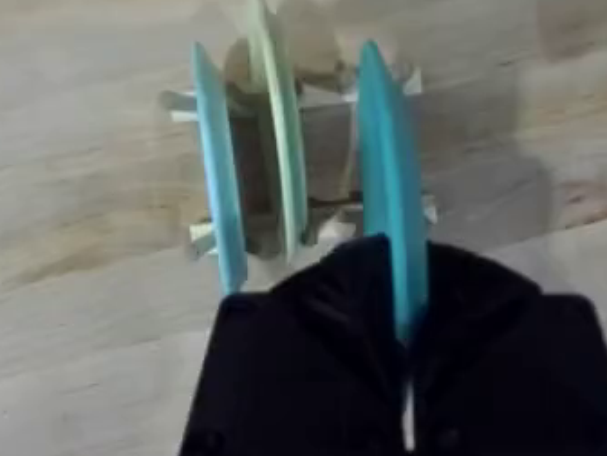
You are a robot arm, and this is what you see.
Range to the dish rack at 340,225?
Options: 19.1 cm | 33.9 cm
33.9 cm
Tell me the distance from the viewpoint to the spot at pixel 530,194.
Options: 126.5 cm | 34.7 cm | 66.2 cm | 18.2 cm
34.7 cm
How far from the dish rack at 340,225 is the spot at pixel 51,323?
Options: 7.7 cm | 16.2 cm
16.2 cm
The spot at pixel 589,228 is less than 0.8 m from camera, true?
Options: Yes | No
Yes
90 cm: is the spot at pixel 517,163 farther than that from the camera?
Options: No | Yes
No
